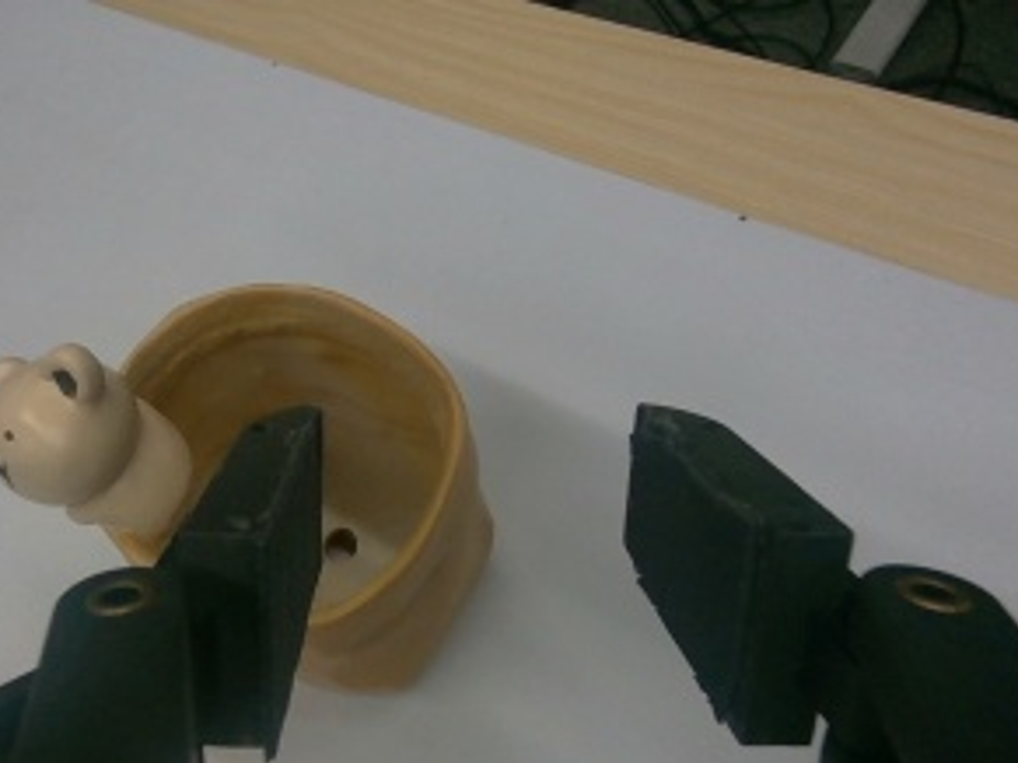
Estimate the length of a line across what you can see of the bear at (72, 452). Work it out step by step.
Physical size ≈ 2.3 cm
Edges: (34, 498), (127, 389)
Size in pixels = √((127 - 34)² + (498 - 389)²) = 143 px
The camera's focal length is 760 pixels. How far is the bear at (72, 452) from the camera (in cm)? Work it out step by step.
Depth = focal length × physical size / size in pixels = 760 × 2.3 / 143 = 12.2 cm
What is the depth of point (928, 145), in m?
0.260
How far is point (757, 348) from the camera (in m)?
0.215
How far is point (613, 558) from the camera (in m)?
0.195
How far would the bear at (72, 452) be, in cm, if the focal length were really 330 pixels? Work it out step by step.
Depth = focal length × physical size / size in pixels = 330 × 2.3 / 143 = 5.3 cm
